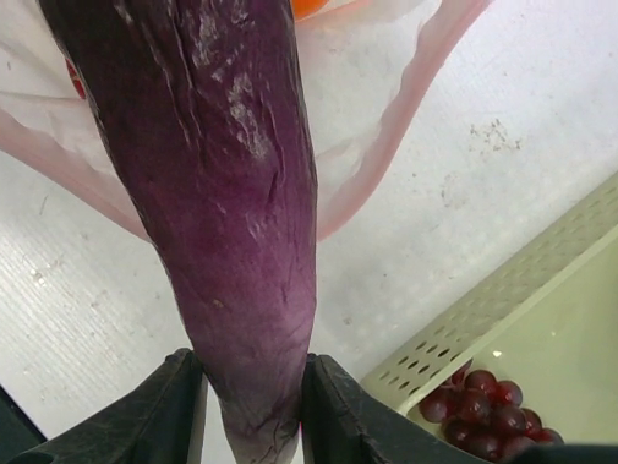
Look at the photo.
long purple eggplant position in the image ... <212, 159>
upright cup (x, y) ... No upright cup in this image
